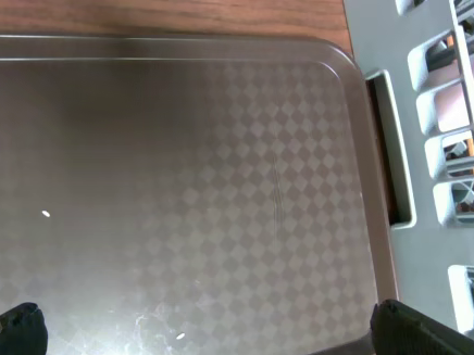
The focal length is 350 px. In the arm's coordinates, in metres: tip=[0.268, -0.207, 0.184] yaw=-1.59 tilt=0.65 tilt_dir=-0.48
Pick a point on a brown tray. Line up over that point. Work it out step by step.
Brown tray: pixel (124, 180)
Going straight down, the gripper lands at: (126, 266)
Gap right in the image ≈ -0.003 m
Gap up in the image ≈ 0.067 m
Image right, in the arm's axes = (cos(yaw), sin(yaw)) = (cos(-1.59), sin(-1.59)) = (-0.019, -1.000)
Image up, in the arm's axes = (-sin(yaw), cos(yaw)) = (1.000, -0.019)
Move = gap right × image right + gap up × image up = -0.003 × (-0.019, -1.000) + 0.067 × (1.000, -0.019) = (0.067, 0.002) m
New position = tip + move = (0.268, -0.207) + (0.067, 0.002) = (0.335, -0.205) m
Distance to move = √(0.067² + 0.002²) = 0.067 m
Lined up already (within 0.02 m)? 0.067 ≥ 0.02, so no
